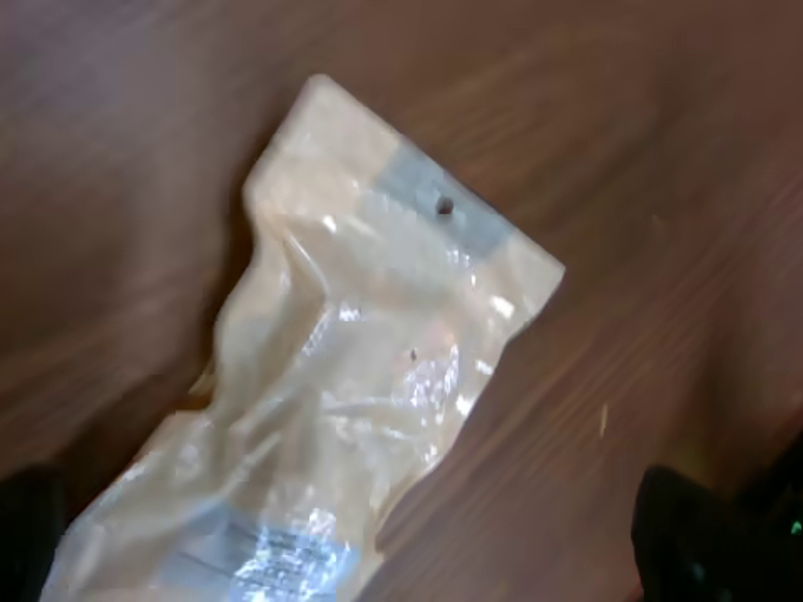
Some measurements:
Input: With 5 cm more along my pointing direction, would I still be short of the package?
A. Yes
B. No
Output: A
